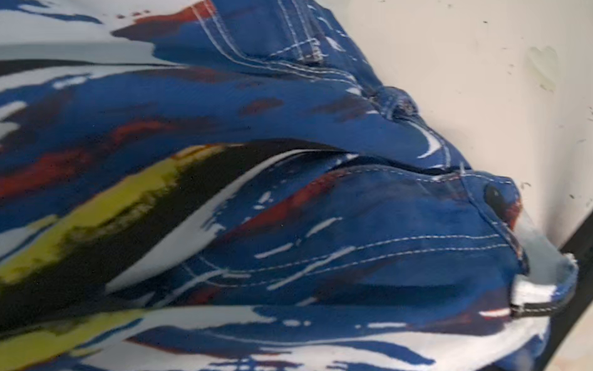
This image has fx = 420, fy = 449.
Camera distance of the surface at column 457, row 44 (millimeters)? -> Approximately 301 millimetres.
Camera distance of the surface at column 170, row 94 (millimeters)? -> Approximately 179 millimetres.
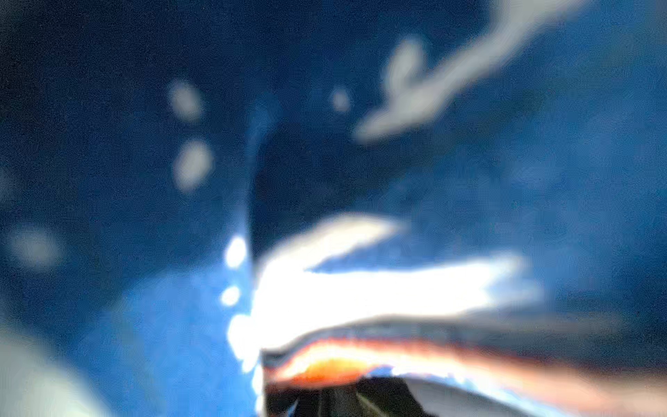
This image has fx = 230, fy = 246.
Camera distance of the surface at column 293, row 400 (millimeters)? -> Approximately 84 millimetres.
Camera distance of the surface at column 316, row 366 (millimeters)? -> Approximately 80 millimetres.
